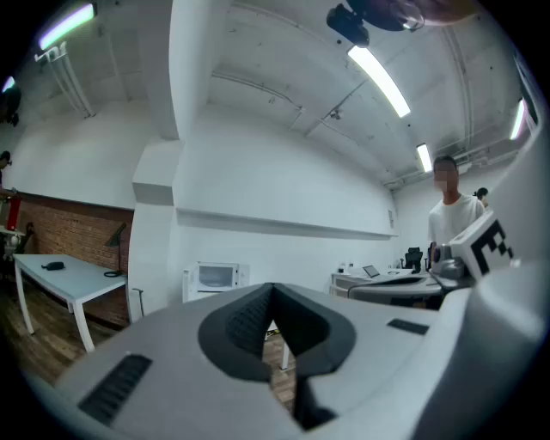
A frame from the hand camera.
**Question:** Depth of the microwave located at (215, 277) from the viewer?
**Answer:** 1.05m

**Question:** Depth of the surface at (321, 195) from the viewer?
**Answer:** 1.92m

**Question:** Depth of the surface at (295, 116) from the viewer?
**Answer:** 1.69m

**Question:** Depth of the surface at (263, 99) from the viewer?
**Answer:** 1.41m

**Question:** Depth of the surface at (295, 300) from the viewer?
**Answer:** 0.08m

